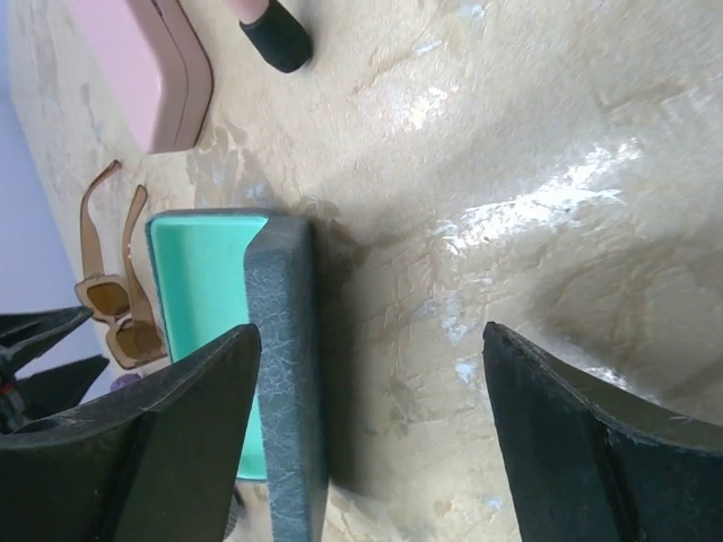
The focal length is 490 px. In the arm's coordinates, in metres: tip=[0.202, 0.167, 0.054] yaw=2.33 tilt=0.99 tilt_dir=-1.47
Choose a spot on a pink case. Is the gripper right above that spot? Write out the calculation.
Pink case: pixel (139, 33)
Going straight down, the gripper lands at: (463, 328)
Gap right in the image: about -0.179 m
Gap up in the image: about 0.118 m
Image right, in the arm's axes = (cos(yaw), sin(yaw)) = (cos(2.33), sin(2.33)) = (-0.688, 0.725)
Image up, in the arm's axes = (-sin(yaw), cos(yaw)) = (-0.725, -0.688)
Move = gap right * image right + gap up * image up = -0.179 * (-0.688, 0.725) + 0.118 * (-0.725, -0.688) = (0.038, -0.211) m
Target = tip + move = (0.202, 0.167) + (0.038, -0.211) = (0.240, -0.044) m
Length of the move = sqrt(0.038^2 + (-0.211)^2) = 0.214 m
Lined up (within 0.02 m)? 0.214 >= 0.02, so no
